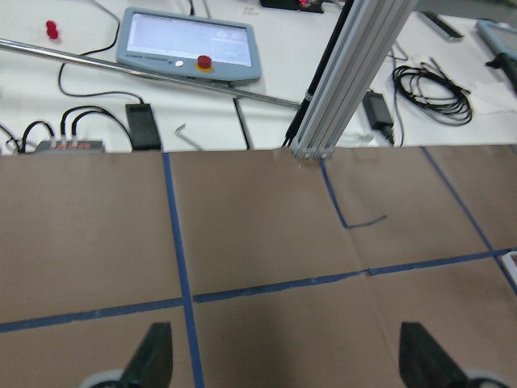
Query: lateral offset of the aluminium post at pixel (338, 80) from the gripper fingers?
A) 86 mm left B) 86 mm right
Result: B) 86 mm right
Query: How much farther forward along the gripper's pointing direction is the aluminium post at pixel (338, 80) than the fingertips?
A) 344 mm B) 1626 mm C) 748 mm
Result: A) 344 mm
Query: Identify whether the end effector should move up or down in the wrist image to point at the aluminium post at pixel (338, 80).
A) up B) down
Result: A) up
